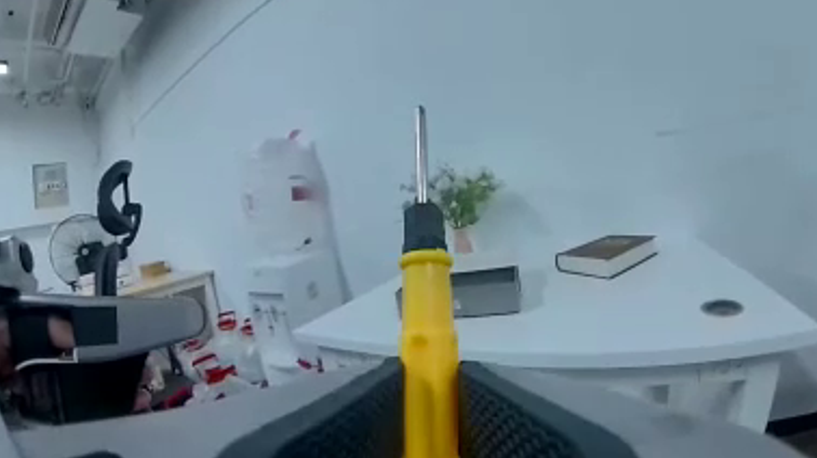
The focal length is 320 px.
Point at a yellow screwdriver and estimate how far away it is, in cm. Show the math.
Pixel: (429, 368)
Opposite edges: (400, 325), (454, 324)
Apparent size = √((454 - 400)² + (325 - 324)²) = 54 px
Physical size ≈ 1.9 cm
Depth = focal length × physical size / apparent size = 320 × 1.9 / 54 = 11.3 cm
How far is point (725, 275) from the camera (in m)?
0.53
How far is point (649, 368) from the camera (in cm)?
37.0
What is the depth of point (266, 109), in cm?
154.9
